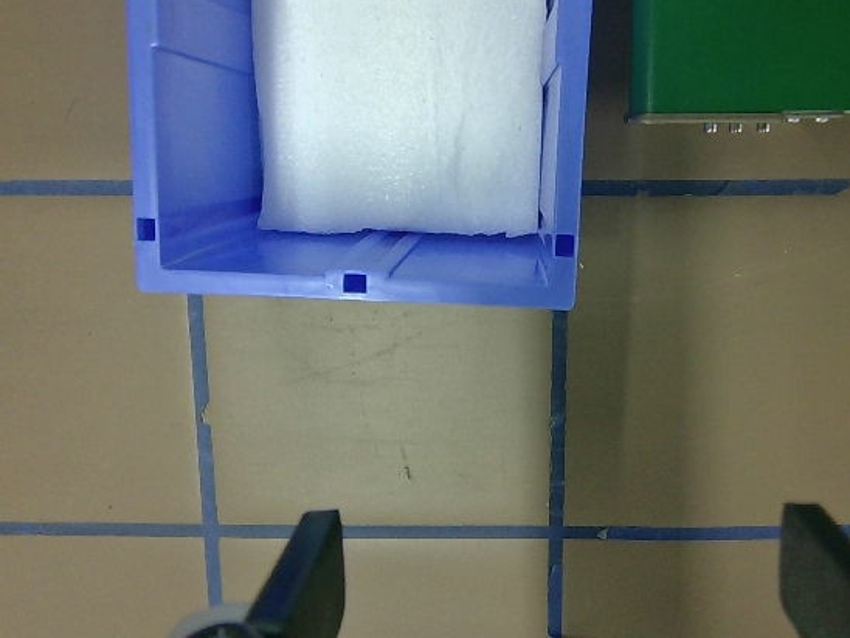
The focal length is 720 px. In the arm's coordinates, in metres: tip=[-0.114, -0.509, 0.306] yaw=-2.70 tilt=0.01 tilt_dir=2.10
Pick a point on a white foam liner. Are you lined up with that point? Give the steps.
White foam liner: pixel (402, 64)
Going straight down, the gripper lands at: (522, 296)
Offset right in the picture: about -0.068 m
Offset up in the picture: about 0.143 m
Picture right, in the arm's axes = (cos(yaw), sin(yaw)) = (cos(-2.70), sin(-2.70)) = (-0.904, -0.427)
Picture up, in the arm's axes = (-sin(yaw), cos(yaw)) = (0.427, -0.904)
Move = offset right * picture right + offset up * picture up = -0.068 * (-0.904, -0.427) + 0.143 * (0.427, -0.904) = (0.123, -0.100) m
Goal = tip + move = (-0.114, -0.509) + (0.123, -0.100) = (0.009, -0.609) m
Length of the move = sqrt(0.123^2 + (-0.100)^2) = 0.159 m
Lined up (within 0.02 m)? 0.159 >= 0.02, so no
